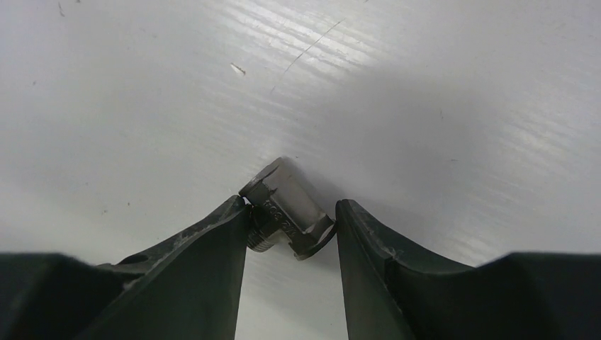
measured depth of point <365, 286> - 3 inches
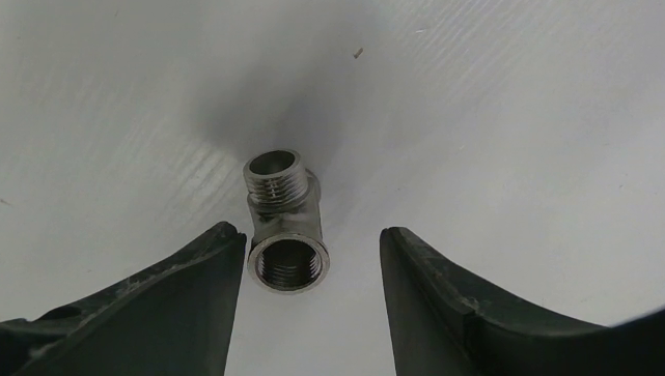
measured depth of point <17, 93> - 6 inches
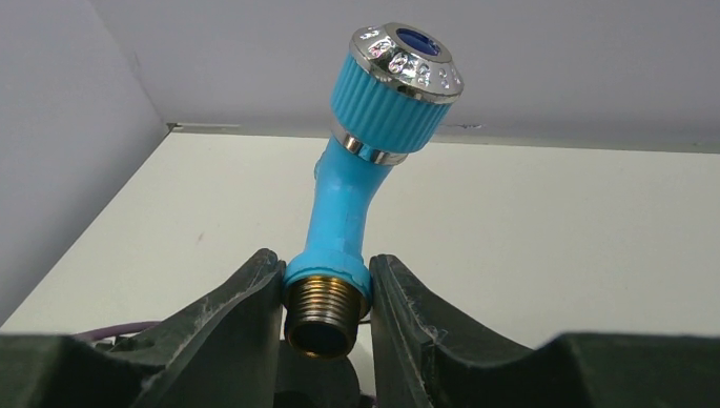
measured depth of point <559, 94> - 28 inches
